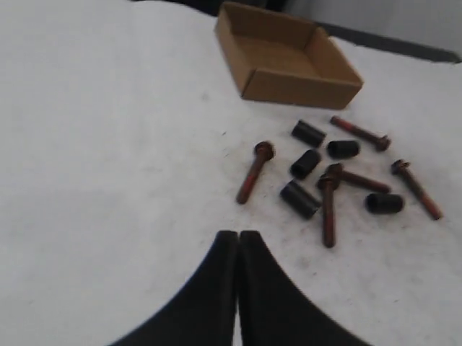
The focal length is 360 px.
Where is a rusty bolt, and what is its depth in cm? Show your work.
Position in the image: (380, 142)
Endpoints: (330, 123), (388, 146)
Apparent size = sqrt((388 - 330)^2 + (146 - 123)^2) = 62 px
True size: about 7.0 cm
Depth = focal length * true size / apparent size = 360 * 7.0 / 62 = 40.6 cm
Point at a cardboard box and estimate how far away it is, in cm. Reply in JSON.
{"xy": [283, 59], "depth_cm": 50.7}
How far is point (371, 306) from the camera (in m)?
0.270
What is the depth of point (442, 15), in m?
0.891
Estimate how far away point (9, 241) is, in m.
0.213
